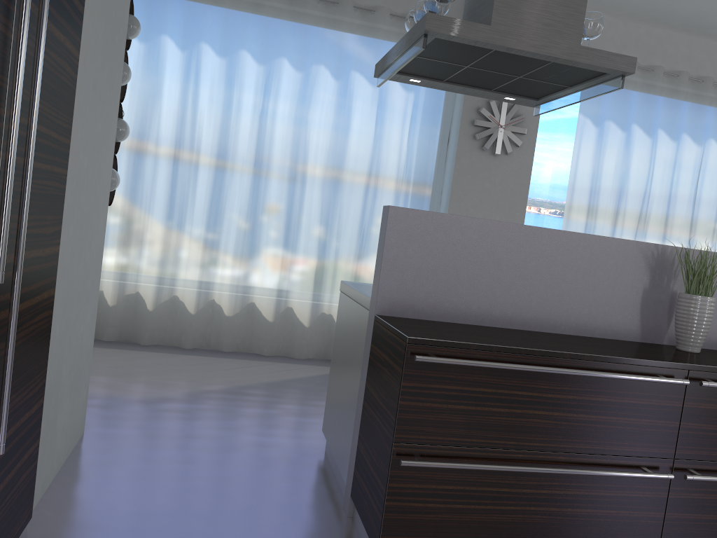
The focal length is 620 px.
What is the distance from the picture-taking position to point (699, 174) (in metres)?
6.18

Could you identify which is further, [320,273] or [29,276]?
[320,273]

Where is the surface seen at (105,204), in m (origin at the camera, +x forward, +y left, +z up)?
(2.97, 1.21, 0.31)

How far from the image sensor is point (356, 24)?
5.35 m

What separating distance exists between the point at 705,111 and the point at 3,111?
6.38 m

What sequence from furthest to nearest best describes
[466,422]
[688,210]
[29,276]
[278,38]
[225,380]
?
[688,210]
[278,38]
[225,380]
[466,422]
[29,276]

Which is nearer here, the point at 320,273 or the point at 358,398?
the point at 358,398

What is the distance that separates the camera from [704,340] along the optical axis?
2658mm

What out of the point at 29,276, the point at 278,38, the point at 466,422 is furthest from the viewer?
the point at 278,38

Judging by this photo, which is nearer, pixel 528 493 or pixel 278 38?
pixel 528 493

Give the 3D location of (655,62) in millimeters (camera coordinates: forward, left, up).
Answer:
(6029, -2886, 2002)

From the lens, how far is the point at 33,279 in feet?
5.75

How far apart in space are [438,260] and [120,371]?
2751 millimetres

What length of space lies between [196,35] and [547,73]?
10.6 feet

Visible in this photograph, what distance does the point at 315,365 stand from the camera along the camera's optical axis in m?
5.31

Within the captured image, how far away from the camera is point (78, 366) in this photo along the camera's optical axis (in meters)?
2.79

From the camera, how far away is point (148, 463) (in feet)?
9.35

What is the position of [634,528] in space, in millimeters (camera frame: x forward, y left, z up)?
(2313, -1026, -966)

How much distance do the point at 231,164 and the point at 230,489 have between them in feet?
10.4

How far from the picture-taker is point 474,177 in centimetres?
559

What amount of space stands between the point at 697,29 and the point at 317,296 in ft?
14.4

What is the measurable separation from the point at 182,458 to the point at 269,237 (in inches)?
105

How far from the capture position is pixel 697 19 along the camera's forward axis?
5.68 metres
